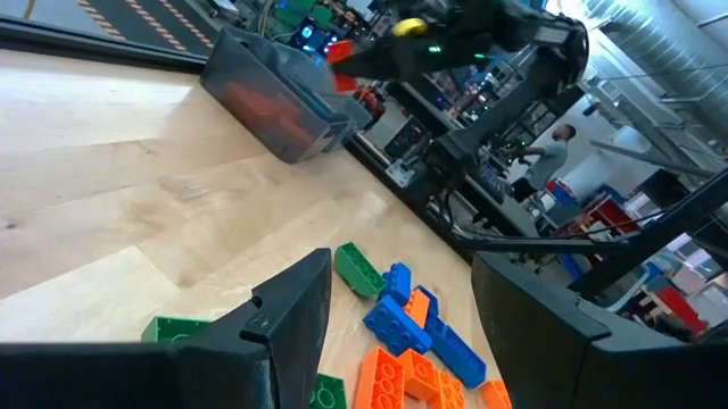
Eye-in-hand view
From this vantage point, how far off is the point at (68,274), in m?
approximately 0.21 meters
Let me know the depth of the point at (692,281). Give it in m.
approximately 3.72 meters
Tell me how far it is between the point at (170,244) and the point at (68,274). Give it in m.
approximately 0.07 meters
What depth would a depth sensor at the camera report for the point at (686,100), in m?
approximately 4.16 meters
